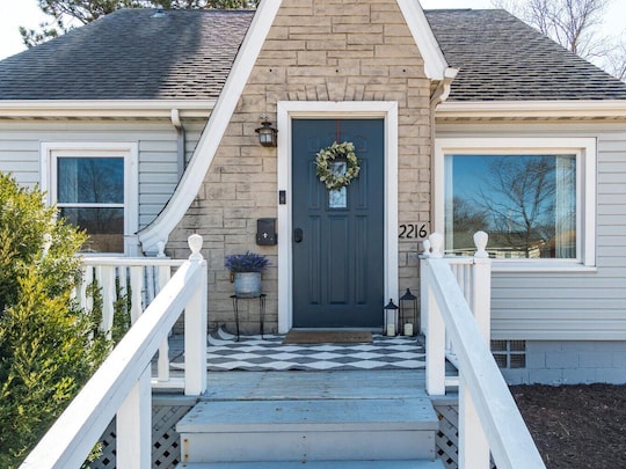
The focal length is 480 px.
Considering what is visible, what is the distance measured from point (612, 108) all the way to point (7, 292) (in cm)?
628

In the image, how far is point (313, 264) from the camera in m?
5.09

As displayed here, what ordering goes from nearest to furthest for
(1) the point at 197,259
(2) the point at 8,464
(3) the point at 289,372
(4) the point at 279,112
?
1. (2) the point at 8,464
2. (1) the point at 197,259
3. (3) the point at 289,372
4. (4) the point at 279,112

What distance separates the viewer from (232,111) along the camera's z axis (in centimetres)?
501

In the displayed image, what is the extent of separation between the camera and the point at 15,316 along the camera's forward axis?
254 cm

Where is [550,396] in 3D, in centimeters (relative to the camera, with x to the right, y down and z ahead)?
(275, 189, 559)

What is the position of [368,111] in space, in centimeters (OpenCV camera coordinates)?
(57, -126, 499)

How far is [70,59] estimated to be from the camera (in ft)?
23.2

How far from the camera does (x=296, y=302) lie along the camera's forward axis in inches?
201

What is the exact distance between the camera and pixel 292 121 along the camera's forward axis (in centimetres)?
513

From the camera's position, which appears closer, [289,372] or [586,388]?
[289,372]

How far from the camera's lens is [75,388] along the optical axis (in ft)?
8.90

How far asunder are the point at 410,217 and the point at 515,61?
3450mm

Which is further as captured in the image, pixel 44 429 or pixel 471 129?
pixel 471 129

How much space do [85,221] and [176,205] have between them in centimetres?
181

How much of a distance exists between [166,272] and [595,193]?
516cm

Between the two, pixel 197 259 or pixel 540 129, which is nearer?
pixel 197 259

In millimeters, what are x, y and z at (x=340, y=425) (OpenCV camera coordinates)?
(151, 1057, 2668)

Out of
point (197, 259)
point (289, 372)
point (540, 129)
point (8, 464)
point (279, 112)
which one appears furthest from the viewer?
point (540, 129)

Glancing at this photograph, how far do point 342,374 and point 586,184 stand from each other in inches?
166

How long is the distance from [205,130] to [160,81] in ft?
6.32

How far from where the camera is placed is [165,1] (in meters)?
13.4

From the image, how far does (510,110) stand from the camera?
18.8ft
